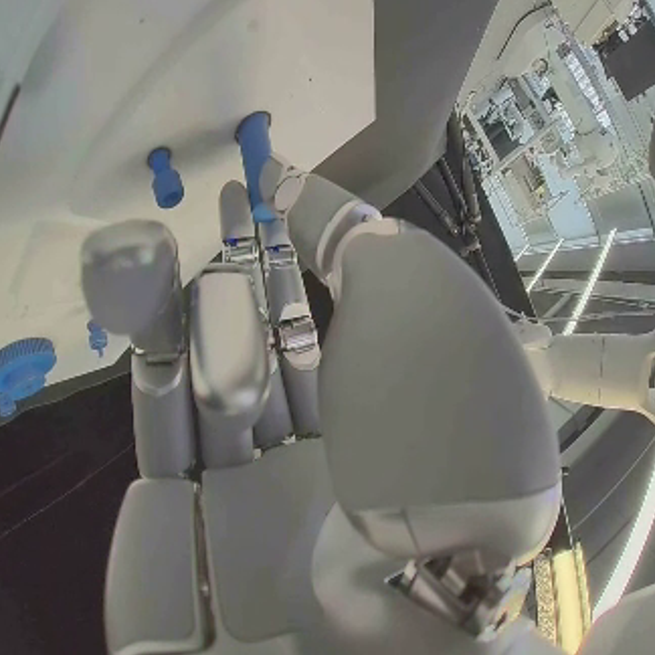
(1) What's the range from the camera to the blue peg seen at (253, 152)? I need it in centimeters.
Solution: 11.6 centimeters
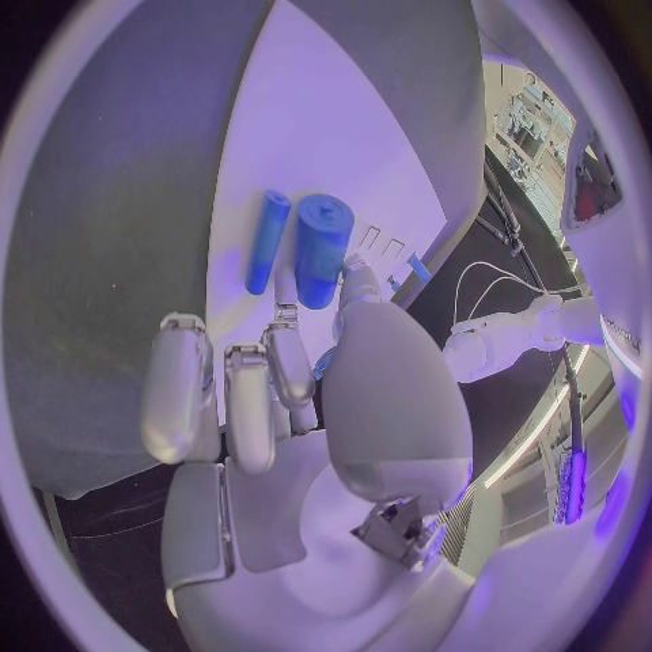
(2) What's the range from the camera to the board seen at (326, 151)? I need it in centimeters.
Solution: 8.6 centimeters
